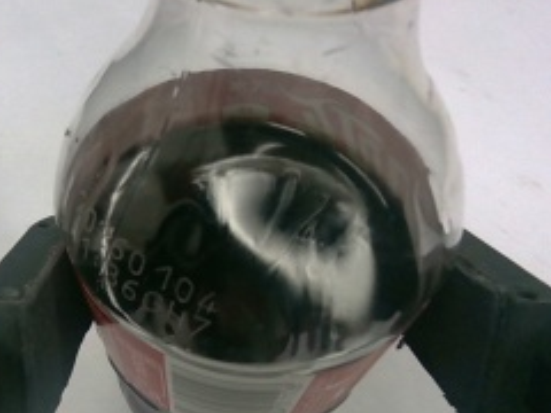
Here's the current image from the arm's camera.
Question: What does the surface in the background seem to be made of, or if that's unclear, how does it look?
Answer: Its material is unclear, but it looks plain and whitish.

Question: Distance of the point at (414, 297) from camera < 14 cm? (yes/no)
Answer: yes

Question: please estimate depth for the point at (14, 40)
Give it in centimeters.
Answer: 28.2 cm

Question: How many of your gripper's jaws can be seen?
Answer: Two

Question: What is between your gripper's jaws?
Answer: A clear bottle of dark liquid

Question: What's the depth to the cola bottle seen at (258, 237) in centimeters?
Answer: 6.7 cm

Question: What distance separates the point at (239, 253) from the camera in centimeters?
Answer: 6.6 cm

